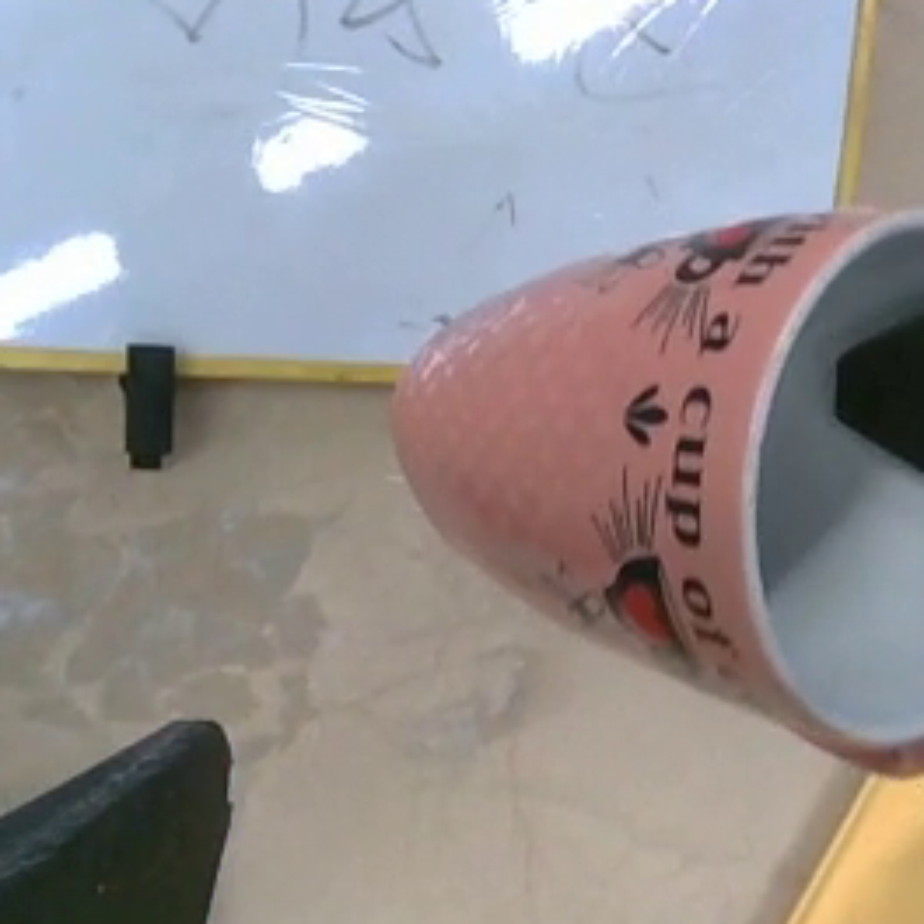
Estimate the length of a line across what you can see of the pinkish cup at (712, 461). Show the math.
Actual size ≈ 5.9 cm
Endpoints: (695, 236), (730, 697)
Apparent size = sqrt((730 - 695)^2 + (697 - 236)^2) = 462 px
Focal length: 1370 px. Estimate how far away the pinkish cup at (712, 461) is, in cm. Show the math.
Depth = focal length * actual size / apparent size = 1370 * 5.9 / 462 = 17.5 cm
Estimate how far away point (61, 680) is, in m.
0.39
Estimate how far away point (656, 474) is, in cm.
16.0
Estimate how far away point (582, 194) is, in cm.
41.8
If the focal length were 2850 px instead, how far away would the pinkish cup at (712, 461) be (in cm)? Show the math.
Depth = focal length * actual size / apparent size = 2850 * 5.9 / 462 = 36.4 cm
